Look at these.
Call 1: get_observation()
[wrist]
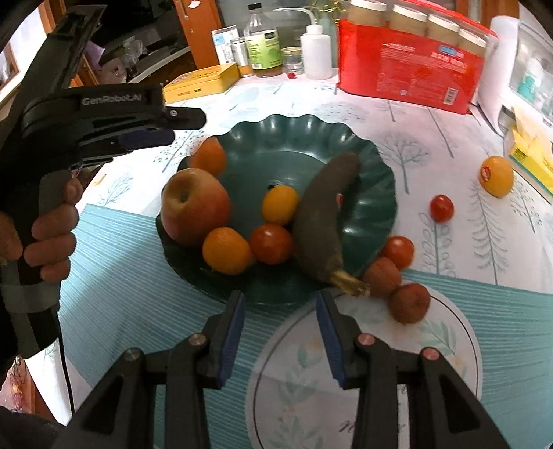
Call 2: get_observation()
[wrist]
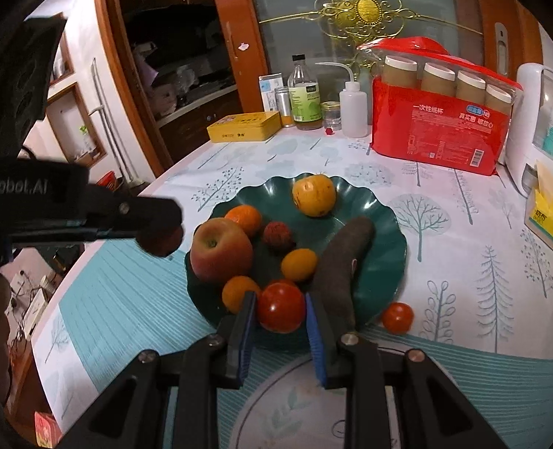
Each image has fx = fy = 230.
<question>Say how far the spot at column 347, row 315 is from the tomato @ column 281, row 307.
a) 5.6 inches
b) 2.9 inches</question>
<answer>b</answer>
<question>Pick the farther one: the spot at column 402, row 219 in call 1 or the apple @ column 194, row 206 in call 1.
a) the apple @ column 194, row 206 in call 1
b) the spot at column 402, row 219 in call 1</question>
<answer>b</answer>
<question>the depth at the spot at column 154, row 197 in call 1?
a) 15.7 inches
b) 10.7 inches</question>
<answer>b</answer>
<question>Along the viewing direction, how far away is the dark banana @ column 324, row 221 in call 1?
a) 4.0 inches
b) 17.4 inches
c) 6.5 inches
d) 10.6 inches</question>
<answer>c</answer>
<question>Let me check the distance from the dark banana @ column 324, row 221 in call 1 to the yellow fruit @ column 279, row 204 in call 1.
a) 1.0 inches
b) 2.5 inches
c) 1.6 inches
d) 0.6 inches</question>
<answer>c</answer>
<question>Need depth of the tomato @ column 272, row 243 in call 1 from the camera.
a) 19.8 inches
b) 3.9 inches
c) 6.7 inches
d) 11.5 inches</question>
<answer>c</answer>
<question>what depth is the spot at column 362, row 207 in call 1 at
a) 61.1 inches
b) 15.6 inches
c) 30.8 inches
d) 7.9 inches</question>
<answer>d</answer>
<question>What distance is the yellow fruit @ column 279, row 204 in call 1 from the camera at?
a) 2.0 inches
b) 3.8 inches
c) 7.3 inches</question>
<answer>c</answer>
